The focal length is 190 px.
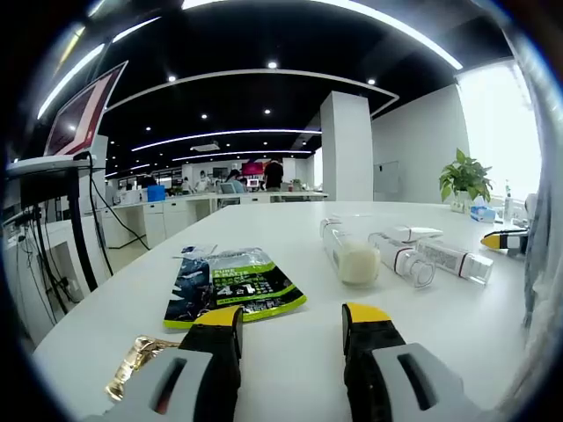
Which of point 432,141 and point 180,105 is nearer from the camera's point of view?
point 432,141

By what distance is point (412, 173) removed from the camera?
95.37 inches

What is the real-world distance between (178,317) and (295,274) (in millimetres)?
128

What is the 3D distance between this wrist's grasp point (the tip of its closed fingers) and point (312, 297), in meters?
0.041

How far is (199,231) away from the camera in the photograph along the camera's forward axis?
391 mm

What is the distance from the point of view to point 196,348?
62mm

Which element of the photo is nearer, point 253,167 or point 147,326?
point 147,326

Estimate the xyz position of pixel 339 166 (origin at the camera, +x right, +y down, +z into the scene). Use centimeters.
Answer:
(71.4, -79.3, 251.7)

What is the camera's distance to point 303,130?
167.92 inches

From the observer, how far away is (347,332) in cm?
8.1

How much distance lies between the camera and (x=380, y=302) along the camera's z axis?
136mm

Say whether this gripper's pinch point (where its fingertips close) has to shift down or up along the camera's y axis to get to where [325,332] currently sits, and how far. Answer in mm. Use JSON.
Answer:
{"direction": "down", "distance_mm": 26}

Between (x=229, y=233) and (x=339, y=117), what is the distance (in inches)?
108.76

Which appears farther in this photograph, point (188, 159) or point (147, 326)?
point (188, 159)

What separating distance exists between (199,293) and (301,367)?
0.370 ft

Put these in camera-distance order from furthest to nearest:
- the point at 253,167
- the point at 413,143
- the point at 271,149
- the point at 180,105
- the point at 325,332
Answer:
the point at 271,149
the point at 253,167
the point at 180,105
the point at 413,143
the point at 325,332

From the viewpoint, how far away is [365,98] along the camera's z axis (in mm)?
2455

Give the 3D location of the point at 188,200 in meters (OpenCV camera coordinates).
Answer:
(-1.364, -0.286, 2.250)

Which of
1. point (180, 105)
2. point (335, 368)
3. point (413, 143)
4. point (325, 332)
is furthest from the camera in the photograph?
point (180, 105)

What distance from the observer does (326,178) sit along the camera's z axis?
9.328 feet

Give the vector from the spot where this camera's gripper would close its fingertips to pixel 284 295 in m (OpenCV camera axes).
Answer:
(-0.001, 0.013, 0.026)

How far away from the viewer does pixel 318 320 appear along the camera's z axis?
123mm

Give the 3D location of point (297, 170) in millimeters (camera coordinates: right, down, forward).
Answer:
(230, -1376, 4893)

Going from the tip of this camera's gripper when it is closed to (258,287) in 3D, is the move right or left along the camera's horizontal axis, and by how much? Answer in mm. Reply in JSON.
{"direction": "left", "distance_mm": 26}

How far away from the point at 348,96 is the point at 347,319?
325.9 centimetres

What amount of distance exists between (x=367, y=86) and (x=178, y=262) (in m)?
3.223

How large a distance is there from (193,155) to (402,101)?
5285mm
